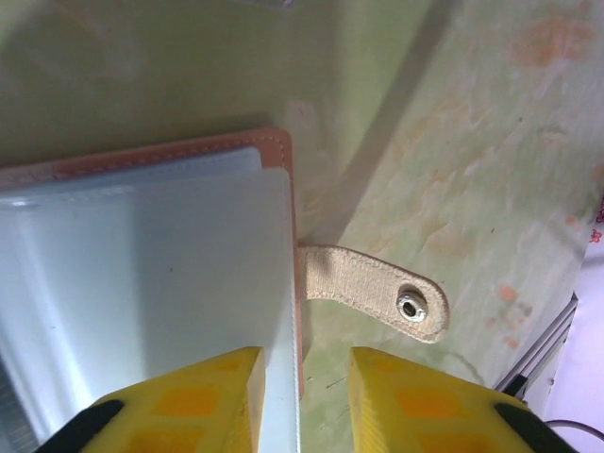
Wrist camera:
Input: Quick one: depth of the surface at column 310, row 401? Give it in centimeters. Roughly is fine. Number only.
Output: 16
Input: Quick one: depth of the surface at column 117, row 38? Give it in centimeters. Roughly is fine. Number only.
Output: 8
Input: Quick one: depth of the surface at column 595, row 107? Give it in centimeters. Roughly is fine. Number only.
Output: 33
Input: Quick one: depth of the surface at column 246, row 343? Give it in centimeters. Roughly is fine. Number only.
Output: 12
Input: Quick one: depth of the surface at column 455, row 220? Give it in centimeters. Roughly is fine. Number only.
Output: 20
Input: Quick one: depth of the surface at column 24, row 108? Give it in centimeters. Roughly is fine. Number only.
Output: 7
